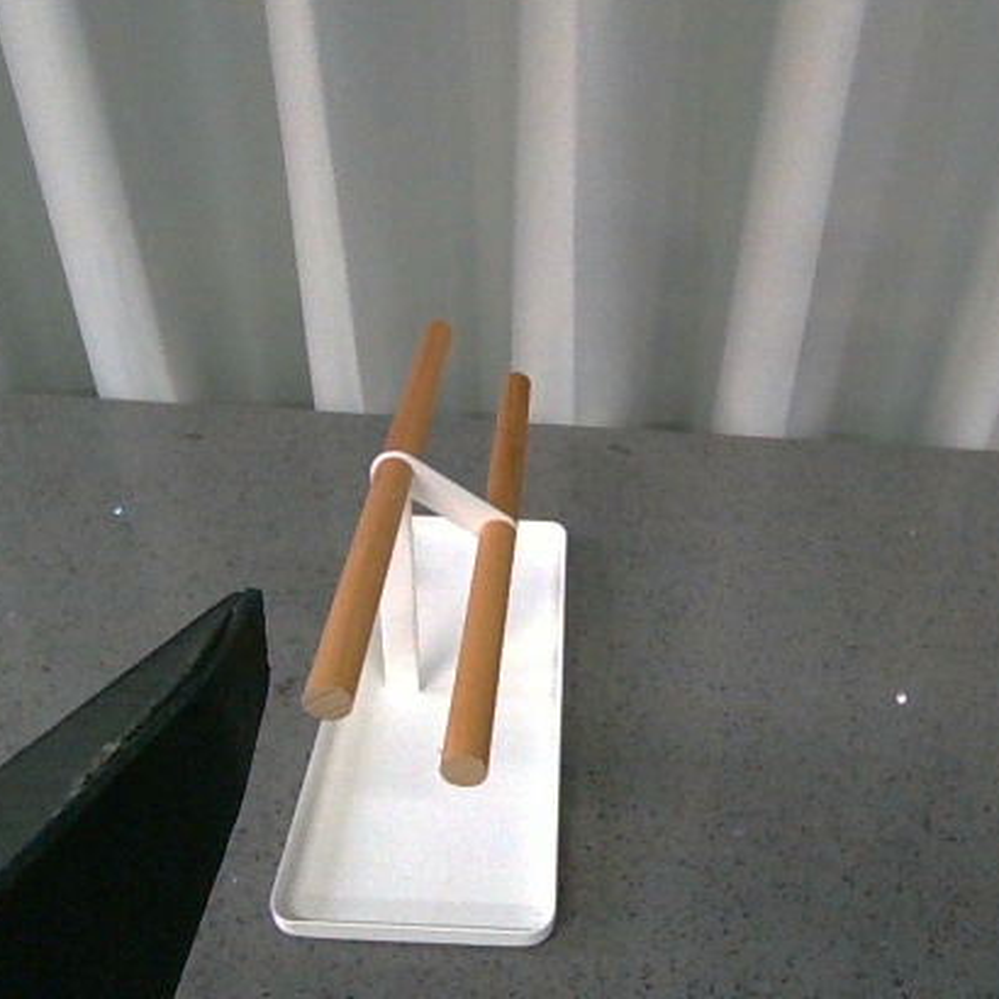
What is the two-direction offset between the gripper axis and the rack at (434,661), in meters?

0.07 meters left and 0.27 meters down

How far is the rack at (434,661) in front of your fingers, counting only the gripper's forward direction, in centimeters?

28 centimeters

